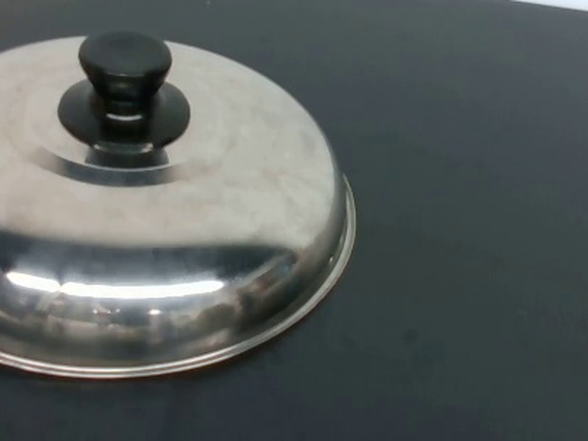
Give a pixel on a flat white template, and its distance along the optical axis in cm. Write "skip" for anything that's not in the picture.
skip
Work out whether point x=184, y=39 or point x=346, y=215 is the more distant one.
Point x=184, y=39
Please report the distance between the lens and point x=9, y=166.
36.5 centimeters
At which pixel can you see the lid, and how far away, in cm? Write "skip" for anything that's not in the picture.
x=116, y=206, 35.6 centimeters
